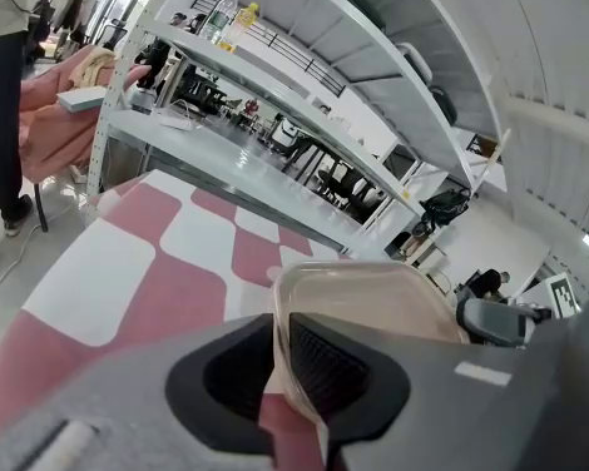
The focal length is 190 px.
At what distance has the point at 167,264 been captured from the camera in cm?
13.5

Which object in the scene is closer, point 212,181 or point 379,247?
point 212,181

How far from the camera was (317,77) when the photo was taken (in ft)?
18.773

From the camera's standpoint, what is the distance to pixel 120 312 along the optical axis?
87 mm

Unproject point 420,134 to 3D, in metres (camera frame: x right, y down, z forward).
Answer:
(0.905, -0.697, 1.107)

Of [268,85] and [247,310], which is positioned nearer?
[247,310]

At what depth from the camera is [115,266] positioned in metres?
0.102

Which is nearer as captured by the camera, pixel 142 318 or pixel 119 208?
pixel 142 318

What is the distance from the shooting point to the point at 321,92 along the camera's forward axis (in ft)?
19.857

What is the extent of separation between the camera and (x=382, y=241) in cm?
186.2

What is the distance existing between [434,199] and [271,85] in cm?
130.3

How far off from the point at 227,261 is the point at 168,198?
0.106 metres

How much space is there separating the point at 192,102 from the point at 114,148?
0.806 meters

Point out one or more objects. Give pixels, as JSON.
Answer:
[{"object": "thin container wall", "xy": [369, 301]}]

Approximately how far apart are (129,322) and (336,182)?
3.027 meters

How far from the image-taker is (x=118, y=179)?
1.082 metres

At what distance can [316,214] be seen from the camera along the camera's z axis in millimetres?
1105

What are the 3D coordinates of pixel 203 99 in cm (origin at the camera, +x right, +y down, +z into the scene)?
(-83.5, -127.2, 139.1)
